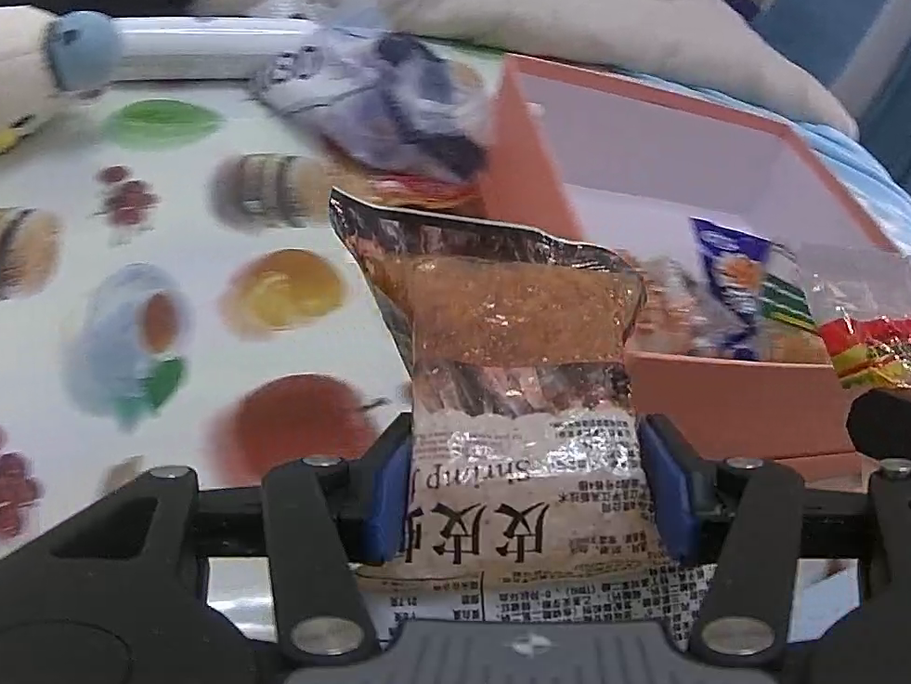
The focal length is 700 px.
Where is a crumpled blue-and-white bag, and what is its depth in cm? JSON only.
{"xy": [379, 103], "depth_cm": 53.4}
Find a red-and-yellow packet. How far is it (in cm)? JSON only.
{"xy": [880, 326], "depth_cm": 17.9}
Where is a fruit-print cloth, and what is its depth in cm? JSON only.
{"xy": [72, 280], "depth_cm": 37.6}
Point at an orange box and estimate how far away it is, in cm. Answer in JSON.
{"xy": [722, 401], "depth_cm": 35.2}
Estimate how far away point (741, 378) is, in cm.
34.1
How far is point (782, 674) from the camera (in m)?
0.055
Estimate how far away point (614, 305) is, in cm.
16.2
